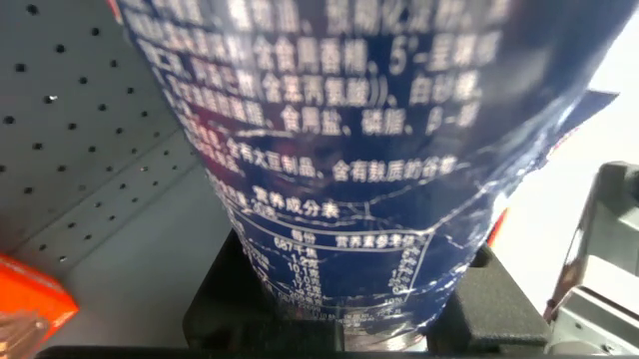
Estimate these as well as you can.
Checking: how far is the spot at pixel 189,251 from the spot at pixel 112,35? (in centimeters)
Around 18.2 centimeters, point to point.
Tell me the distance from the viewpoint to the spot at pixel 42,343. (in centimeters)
25.2 centimeters from the camera.
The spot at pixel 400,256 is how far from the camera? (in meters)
Somewhere near 0.052 meters.
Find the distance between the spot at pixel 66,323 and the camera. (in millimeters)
Around 263 millimeters.
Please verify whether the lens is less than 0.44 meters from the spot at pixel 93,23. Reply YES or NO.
YES
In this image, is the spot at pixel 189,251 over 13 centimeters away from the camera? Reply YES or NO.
YES
